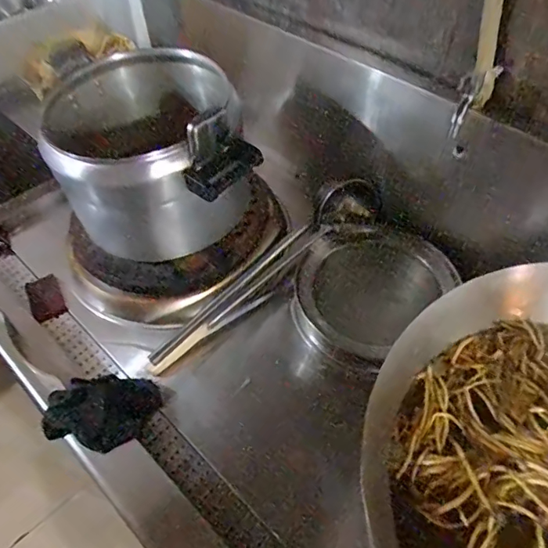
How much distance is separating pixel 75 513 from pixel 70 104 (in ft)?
3.67

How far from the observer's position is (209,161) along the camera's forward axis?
742mm

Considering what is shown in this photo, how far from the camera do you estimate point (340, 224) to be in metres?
0.96

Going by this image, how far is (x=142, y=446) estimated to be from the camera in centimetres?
73.3

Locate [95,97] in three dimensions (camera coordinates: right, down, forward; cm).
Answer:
(-37.0, -36.5, 98.7)

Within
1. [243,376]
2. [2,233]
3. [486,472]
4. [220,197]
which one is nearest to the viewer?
[486,472]

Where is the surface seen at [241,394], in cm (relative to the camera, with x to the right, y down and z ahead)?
(-6.1, 22.6, 89.0)

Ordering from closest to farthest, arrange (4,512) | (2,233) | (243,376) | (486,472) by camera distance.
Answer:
(486,472) → (243,376) → (2,233) → (4,512)

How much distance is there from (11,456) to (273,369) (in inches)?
37.04

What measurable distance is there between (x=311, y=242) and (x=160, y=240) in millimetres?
295

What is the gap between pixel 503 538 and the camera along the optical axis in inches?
20.19

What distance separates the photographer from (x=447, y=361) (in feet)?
2.11

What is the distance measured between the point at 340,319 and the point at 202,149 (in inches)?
17.27

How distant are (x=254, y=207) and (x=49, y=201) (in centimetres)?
48.0

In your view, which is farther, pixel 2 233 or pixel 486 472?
pixel 2 233

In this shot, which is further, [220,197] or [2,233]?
[2,233]

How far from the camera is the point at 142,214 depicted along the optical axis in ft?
2.69

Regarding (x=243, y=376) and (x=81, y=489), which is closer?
(x=243, y=376)

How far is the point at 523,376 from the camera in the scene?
631mm

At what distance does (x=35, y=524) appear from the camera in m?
1.36

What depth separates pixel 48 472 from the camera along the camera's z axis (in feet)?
4.50

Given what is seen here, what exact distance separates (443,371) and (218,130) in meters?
0.48

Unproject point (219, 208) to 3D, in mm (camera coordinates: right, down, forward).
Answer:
(-94, -113, 822)
